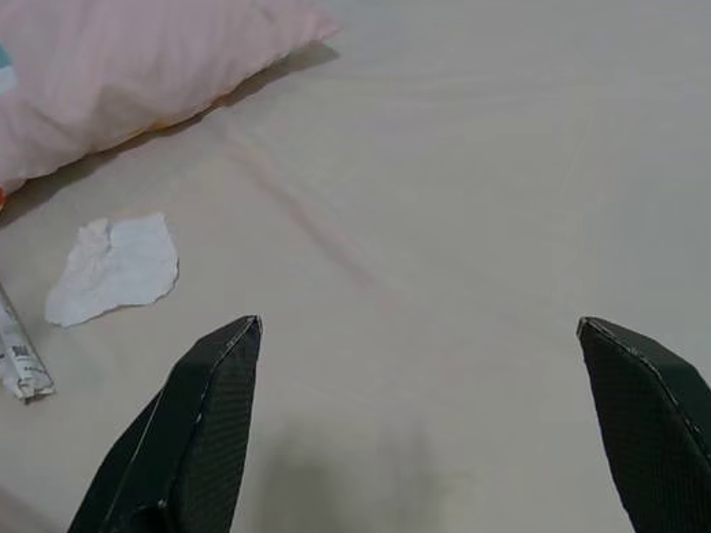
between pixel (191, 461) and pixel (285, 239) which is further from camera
Pixel (285, 239)
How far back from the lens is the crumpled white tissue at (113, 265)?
0.450 metres
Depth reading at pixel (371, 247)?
0.456 metres
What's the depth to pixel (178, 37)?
0.485 metres
